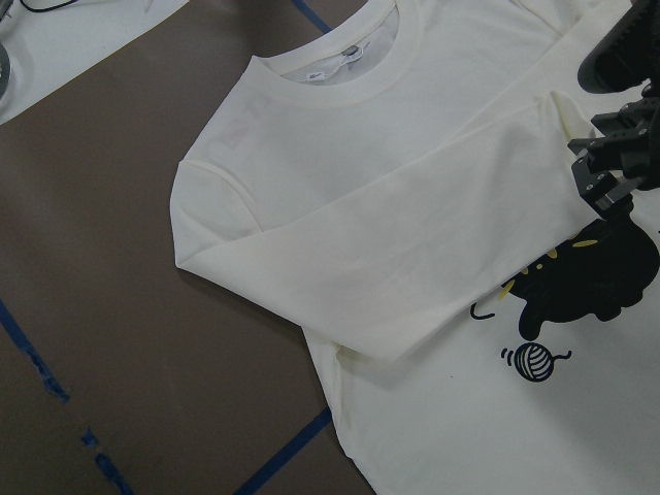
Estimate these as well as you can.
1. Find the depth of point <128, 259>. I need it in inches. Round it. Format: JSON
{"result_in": 16}
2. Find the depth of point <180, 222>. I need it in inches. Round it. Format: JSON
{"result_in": 17}
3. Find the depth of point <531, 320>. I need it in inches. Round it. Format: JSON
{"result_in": 16}
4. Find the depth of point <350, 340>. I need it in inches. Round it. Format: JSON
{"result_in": 15}
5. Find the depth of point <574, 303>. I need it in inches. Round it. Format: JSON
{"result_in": 16}
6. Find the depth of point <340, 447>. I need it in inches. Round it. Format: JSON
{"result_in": 14}
